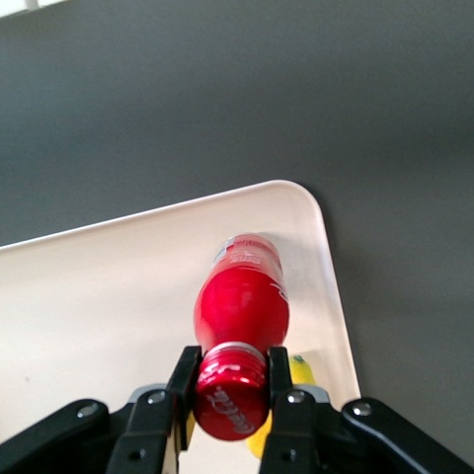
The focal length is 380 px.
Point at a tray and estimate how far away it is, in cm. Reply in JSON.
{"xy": [55, 320], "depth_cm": 35.5}
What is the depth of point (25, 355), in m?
0.36
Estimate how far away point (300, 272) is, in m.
0.31
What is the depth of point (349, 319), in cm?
31.3
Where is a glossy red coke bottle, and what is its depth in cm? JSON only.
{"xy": [242, 308], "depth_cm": 16.8}
